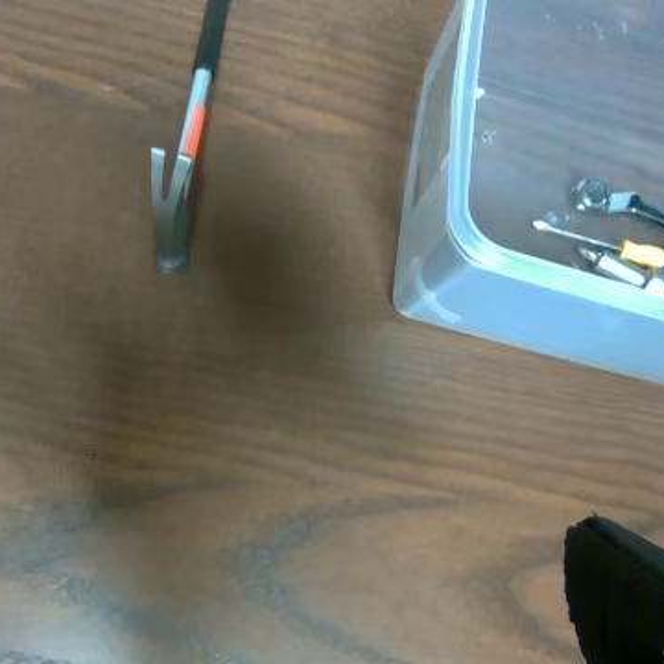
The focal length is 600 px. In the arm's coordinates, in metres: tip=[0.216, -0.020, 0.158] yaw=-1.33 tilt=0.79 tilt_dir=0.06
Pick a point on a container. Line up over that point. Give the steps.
Container: pixel (441, 242)
Where the gripper would land: (202, 534)
Offset right in the image ≈ 0.080 m
Offset up in the image ≈ 0.107 m
Image right, in the arm's axes = (cos(yaw), sin(yaw)) = (cos(-1.33), sin(-1.33)) = (0.238, -0.971)
Image up, in the arm's axes = (-sin(yaw), cos(yaw)) = (0.971, 0.238)
Move = offset right · image right + offset up · image up = 0.080 · (0.238, -0.971) + 0.107 · (0.971, 0.238) = (0.123, -0.052) m
New position = tip + move = (0.216, -0.020) + (0.123, -0.052) = (0.339, -0.072) m
Length of the move = √(0.123² + (-0.052)²) = 0.134 m
Lined up already (within 0.02 m)? 0.134 ≥ 0.02, so no
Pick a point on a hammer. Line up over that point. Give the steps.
Hammer: pixel (185, 168)
Where the gripper would land: (202, 534)
Offset right in the image ≈ -0.018 m
Offset up in the image ≈ 0.146 m
Image right, in the arm's axes = (cos(yaw), sin(yaw)) = (cos(-1.33), sin(-1.33)) = (0.238, -0.971)
Image up, in the arm's axes = (-sin(yaw), cos(yaw)) = (0.971, 0.238)
Move = offset right · image right + offset up · image up = -0.018 · (0.238, -0.971) + 0.146 · (0.971, 0.238) = (0.137, 0.052) m
New position = tip + move = (0.216, -0.020) + (0.137, 0.052) = (0.353, 0.032) m
Length of the move = √(0.137² + 0.052²) = 0.147 m
Lined up already (within 0.02 m)? 0.147 ≥ 0.02, so no
